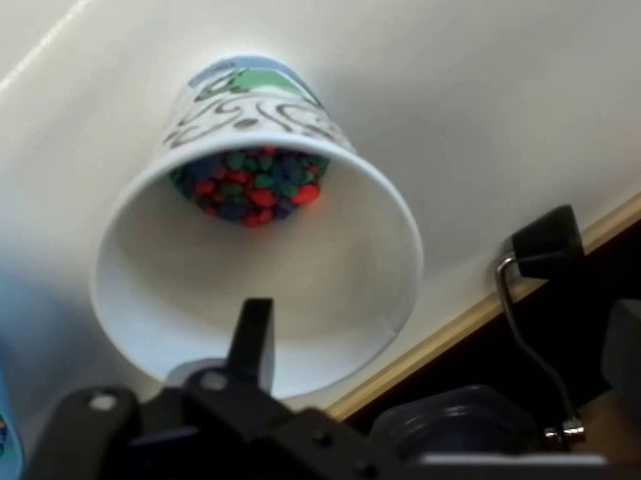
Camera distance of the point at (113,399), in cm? approximately 10.7 cm
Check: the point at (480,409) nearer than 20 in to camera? yep
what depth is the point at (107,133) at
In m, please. approximately 0.254 m
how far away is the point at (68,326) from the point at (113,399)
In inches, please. approximately 8.6 in
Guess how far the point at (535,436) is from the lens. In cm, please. approximately 34.0 cm
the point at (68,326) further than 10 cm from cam yep
